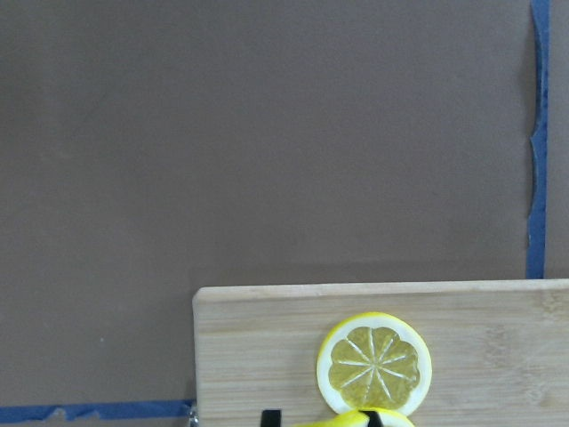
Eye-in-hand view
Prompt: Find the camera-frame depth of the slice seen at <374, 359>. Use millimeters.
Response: 208

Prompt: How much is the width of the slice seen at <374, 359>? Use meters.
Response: 0.06

